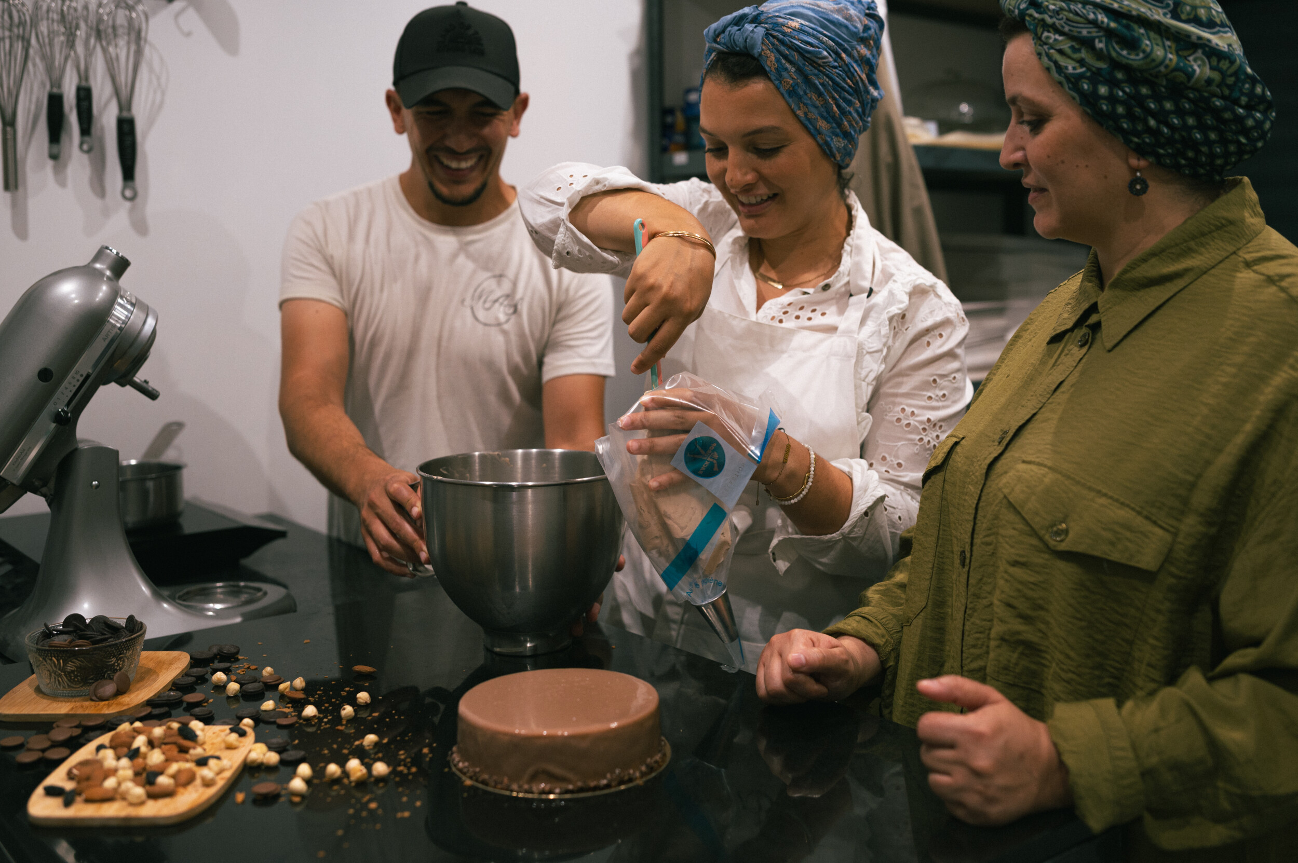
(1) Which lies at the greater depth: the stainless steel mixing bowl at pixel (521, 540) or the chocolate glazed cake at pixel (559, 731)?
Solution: the stainless steel mixing bowl
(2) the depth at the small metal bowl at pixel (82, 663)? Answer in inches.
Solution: roughly 51.1 in
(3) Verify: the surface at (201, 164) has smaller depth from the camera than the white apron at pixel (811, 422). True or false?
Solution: false
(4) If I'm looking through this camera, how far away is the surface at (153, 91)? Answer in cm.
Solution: roughly 251.3 cm
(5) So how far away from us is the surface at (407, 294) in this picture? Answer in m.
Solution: roughly 2.369 m
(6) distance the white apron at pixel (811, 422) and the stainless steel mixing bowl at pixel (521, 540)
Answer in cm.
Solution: roughly 50.2 cm
